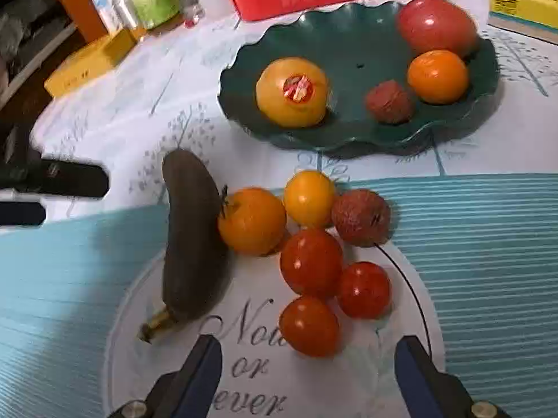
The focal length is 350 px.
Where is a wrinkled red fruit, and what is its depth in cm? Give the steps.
Pixel: (362, 214)
Endpoints: (331, 217), (390, 217)
Size in the image = 390 - 331 = 59 px
Actual size ~ 3.2 cm
Distance from the camera = focal length * actual size / size in the image = 350 * 3.2 / 59 = 19.0 cm
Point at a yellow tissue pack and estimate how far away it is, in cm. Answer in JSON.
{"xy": [529, 1], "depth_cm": 23.8}
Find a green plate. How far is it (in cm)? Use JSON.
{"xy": [355, 42], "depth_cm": 30.1}
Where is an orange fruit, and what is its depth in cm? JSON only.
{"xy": [437, 73], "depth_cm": 20.9}
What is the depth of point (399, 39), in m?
0.289
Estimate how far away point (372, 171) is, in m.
0.221
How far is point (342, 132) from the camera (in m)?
0.232
